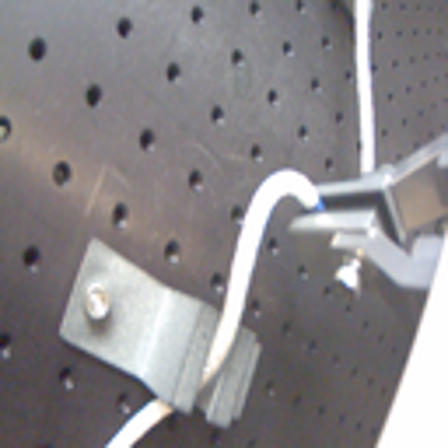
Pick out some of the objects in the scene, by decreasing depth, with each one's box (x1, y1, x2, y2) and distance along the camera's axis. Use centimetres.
1. metal bracket: [60, 242, 262, 427]; 12.8 cm
2. metal screw: [84, 284, 112, 322]; 12.0 cm

